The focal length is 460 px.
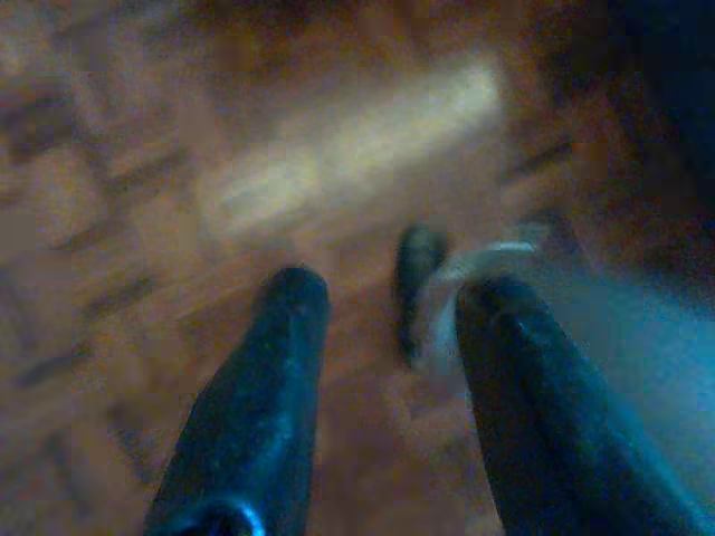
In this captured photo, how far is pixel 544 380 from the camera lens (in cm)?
6.3

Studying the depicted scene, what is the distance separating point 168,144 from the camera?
2.168 feet

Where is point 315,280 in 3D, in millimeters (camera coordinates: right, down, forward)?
(-8, 3, 91)

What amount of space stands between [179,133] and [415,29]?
374mm

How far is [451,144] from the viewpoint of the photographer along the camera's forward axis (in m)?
0.655

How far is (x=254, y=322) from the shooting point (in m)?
0.077

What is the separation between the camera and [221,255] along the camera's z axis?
0.666 meters

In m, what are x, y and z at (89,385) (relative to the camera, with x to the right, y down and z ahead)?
(-0.402, 0.179, 0.680)

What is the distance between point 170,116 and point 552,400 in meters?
0.710

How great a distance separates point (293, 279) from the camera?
0.089 m

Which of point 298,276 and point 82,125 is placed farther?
point 82,125

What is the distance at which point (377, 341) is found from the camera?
0.666m

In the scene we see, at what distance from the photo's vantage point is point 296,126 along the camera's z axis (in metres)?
0.656

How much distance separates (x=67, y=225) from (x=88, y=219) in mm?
33

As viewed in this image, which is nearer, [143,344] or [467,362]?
[467,362]

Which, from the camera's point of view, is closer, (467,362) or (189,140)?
(467,362)

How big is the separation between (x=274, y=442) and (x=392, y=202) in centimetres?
61.7

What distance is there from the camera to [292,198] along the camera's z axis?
0.661 meters

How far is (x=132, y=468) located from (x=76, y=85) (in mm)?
579

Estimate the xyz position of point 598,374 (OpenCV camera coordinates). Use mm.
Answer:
(35, 16, 65)

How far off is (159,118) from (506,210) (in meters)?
0.525
